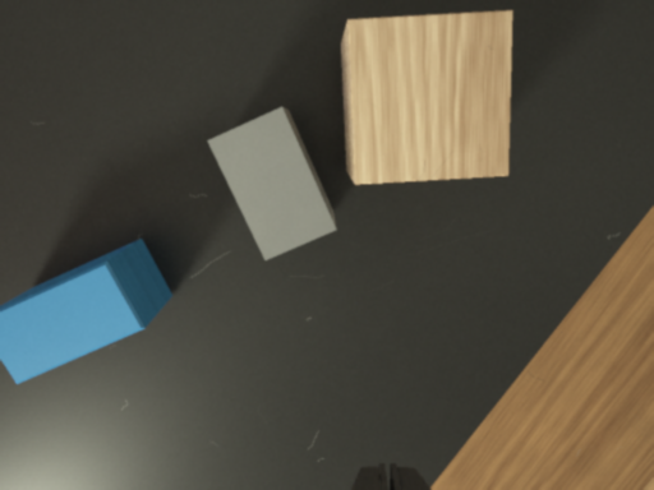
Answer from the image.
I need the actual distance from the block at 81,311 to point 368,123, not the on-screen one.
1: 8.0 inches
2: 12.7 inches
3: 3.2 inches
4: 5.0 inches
4: 5.0 inches
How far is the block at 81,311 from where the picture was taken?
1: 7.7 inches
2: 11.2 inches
1: 7.7 inches
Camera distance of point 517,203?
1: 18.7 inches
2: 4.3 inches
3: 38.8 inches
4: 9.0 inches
4: 9.0 inches
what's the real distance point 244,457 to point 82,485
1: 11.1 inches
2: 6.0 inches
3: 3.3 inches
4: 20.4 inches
3: 3.3 inches
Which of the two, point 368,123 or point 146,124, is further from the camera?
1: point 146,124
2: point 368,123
1: point 146,124
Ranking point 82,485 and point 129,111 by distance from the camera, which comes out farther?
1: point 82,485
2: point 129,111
1: point 82,485
